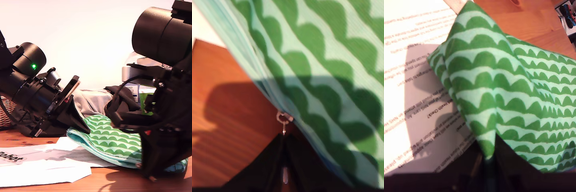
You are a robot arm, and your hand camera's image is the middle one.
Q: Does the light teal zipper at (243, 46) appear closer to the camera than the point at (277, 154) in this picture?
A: no
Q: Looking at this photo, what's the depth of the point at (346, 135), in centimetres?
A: 12.3 centimetres
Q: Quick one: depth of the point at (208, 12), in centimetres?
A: 12.4 centimetres
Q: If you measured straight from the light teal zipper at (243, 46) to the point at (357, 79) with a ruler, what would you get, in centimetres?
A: 6.4 centimetres
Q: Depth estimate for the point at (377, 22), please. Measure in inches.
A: 4.5 inches
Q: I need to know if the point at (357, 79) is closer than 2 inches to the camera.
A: no
